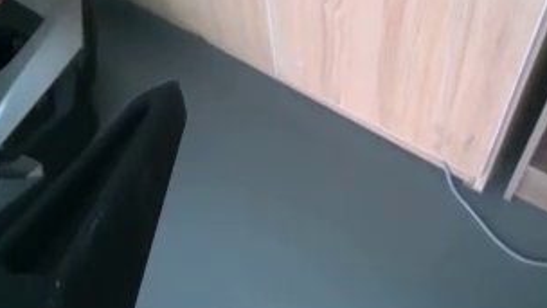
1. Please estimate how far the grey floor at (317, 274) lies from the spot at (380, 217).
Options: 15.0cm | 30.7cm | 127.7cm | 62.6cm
15.0cm
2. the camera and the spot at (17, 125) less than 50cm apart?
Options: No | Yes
No
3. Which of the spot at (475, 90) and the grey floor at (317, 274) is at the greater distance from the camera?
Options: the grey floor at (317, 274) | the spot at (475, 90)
the grey floor at (317, 274)
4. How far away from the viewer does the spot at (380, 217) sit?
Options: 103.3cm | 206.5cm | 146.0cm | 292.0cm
103.3cm
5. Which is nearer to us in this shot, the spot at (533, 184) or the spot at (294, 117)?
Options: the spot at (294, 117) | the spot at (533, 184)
the spot at (533, 184)
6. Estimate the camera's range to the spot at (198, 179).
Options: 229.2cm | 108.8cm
108.8cm
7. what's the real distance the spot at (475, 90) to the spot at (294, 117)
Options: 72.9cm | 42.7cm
42.7cm
